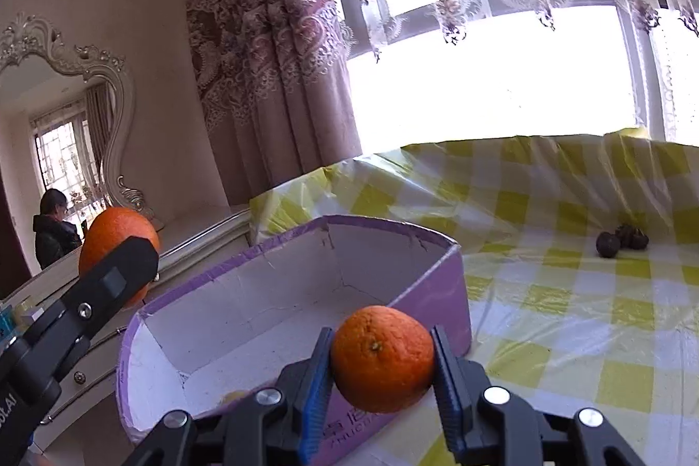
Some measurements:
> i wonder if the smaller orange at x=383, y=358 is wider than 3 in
No
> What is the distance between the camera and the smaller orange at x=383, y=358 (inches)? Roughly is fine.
4 in
